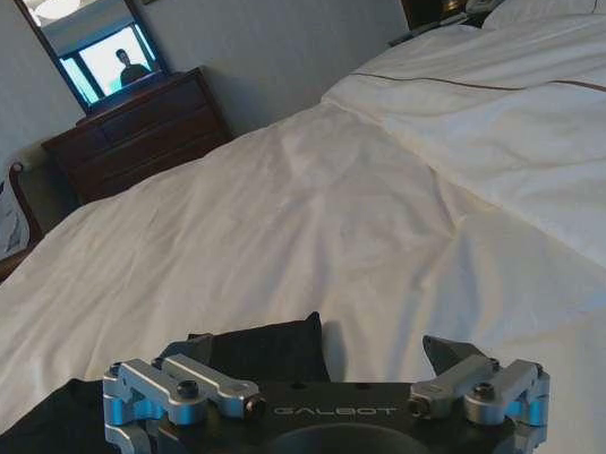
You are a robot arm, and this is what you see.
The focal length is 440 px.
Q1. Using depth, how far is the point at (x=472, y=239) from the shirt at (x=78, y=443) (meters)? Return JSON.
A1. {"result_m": 0.49}

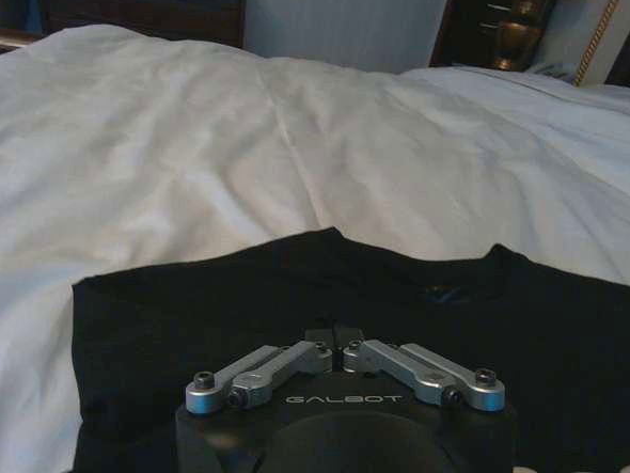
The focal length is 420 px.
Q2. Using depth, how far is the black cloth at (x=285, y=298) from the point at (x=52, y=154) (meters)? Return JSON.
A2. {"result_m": 0.32}

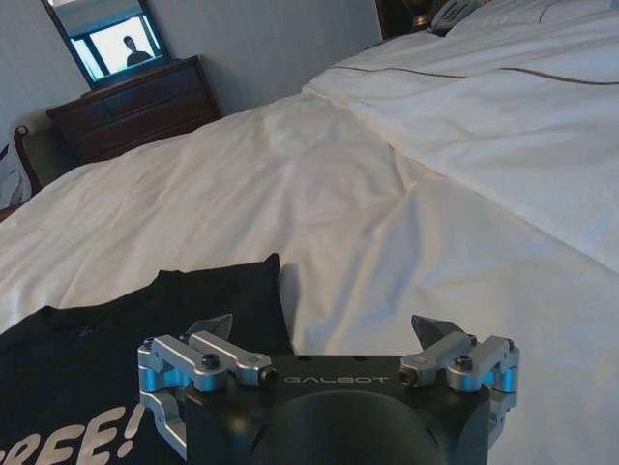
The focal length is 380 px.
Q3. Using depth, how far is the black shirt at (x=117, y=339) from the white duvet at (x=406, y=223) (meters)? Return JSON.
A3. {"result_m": 0.36}

